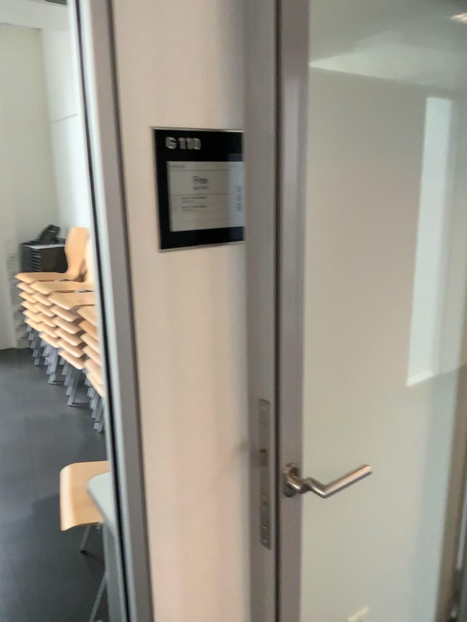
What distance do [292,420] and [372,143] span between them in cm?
68

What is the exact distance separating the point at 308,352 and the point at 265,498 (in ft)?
1.15

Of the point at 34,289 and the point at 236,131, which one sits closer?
the point at 236,131

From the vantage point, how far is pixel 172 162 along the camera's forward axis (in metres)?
0.93

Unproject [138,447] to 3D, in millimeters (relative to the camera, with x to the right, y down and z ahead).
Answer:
(-185, 281, 1018)

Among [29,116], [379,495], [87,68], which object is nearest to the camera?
[87,68]

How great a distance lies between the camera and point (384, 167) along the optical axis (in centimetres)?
125

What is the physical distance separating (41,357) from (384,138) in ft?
6.20

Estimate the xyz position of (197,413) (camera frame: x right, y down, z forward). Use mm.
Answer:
(-73, 224, 1066)

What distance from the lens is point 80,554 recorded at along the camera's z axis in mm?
2299

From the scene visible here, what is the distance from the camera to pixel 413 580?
1691mm

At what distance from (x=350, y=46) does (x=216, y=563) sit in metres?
1.19

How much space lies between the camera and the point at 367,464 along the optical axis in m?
1.42

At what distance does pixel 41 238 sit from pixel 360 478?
71.7 inches

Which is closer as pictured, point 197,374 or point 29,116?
point 197,374

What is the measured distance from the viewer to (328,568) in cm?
143

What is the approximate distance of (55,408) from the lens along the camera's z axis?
258cm

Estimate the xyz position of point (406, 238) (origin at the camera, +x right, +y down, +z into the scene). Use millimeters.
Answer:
(450, -171, 1342)

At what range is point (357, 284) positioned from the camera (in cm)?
127

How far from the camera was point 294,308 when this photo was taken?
94cm

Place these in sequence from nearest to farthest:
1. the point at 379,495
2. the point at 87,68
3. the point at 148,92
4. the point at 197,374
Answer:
the point at 87,68 → the point at 148,92 → the point at 197,374 → the point at 379,495

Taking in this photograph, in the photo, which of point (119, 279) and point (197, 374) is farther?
point (197, 374)

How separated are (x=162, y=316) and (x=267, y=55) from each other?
49 centimetres
